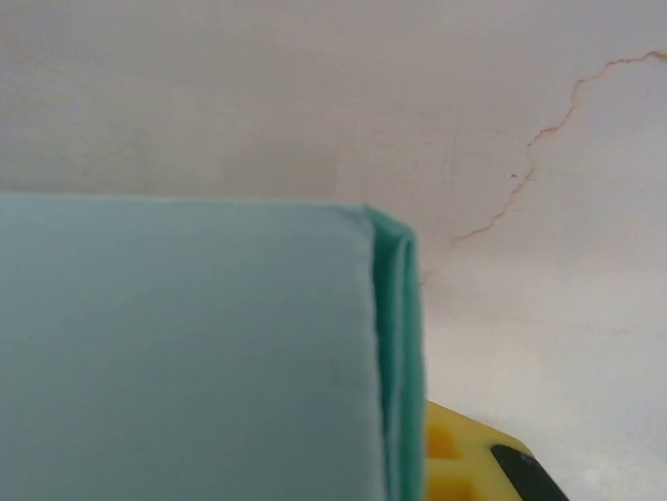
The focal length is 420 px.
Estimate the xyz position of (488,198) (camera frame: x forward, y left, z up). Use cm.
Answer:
(12.0, -4.5, 1.5)

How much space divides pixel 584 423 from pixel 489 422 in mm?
34

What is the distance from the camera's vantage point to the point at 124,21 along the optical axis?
0.101 meters

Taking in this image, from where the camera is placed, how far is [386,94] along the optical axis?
112mm

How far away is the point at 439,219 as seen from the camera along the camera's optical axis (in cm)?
12.0

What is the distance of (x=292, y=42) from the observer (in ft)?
0.352

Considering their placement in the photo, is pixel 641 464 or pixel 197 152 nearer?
pixel 197 152

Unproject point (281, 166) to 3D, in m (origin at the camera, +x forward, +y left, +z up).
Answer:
(0.112, 0.014, 0.022)

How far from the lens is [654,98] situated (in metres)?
0.122

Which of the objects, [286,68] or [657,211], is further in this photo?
[657,211]

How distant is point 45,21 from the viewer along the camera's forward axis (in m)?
0.099

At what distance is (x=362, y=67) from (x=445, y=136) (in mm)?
29

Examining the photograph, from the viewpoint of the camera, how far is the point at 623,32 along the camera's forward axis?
11.8 cm

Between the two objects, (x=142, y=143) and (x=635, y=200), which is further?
(x=635, y=200)

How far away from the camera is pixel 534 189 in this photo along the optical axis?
0.400 feet

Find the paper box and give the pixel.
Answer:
(188, 356)

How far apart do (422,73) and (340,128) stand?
0.027 metres
